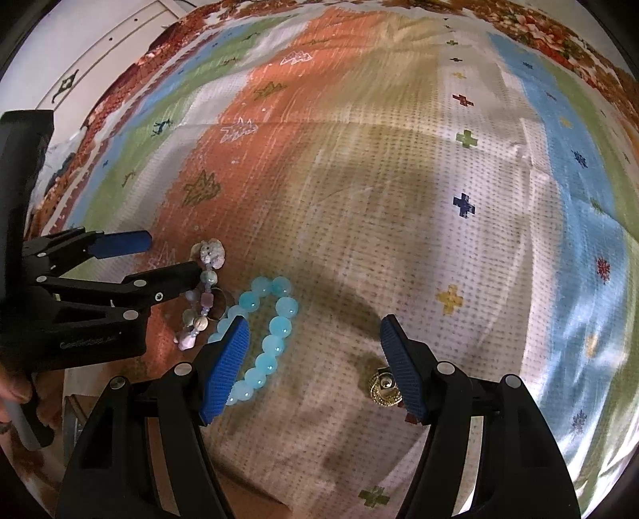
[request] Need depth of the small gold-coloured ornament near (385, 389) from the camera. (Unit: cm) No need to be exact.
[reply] That's 11 cm.
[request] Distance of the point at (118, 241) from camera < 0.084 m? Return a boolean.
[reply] false
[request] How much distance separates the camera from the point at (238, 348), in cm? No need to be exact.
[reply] Its depth is about 10 cm.
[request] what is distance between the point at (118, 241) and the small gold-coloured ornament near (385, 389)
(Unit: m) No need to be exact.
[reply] They're about 0.21 m apart.
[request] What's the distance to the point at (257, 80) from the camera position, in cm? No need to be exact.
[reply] 22 cm from the camera.
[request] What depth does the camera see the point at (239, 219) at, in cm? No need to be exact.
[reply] Around 16 cm.
